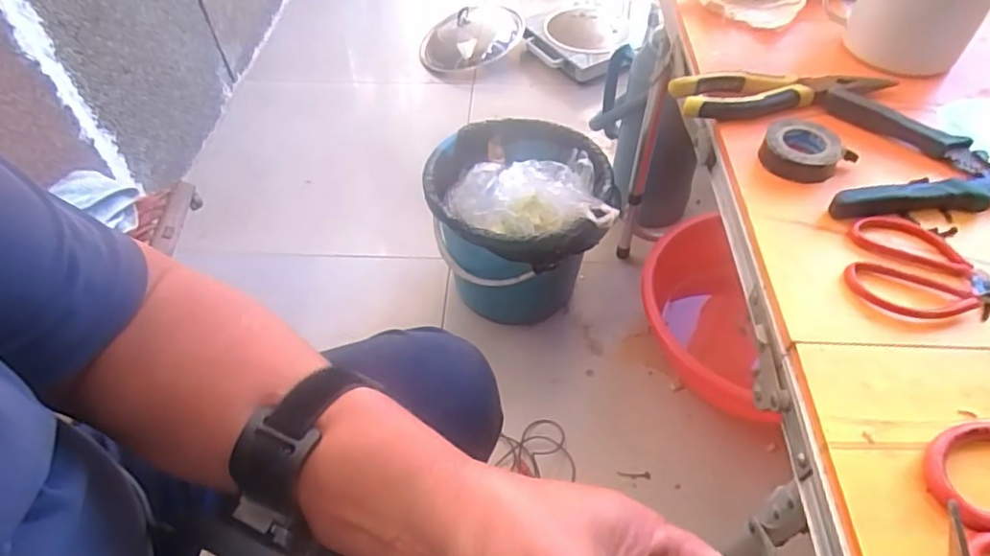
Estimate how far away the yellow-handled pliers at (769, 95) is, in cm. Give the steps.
Opposite edges: (668, 83), (898, 83)
Physical span parallel to the image plane: about 19.2 cm
Span in pixels = 898 - 668 = 230 px
Focal length: about 590 px
Distance from the camera = focal length * physical span / span in pixels = 590 * 19.2 / 230 = 49.3 cm
